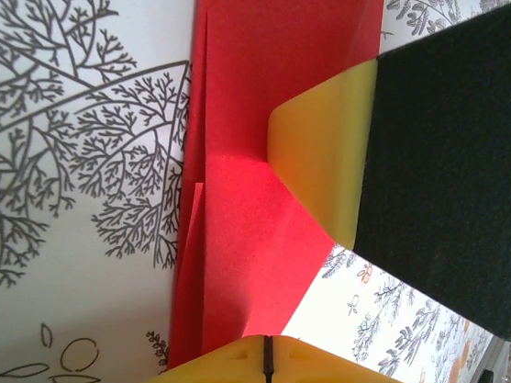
| end effector tip to the red paper at (x=263, y=50) distance | 8 cm |
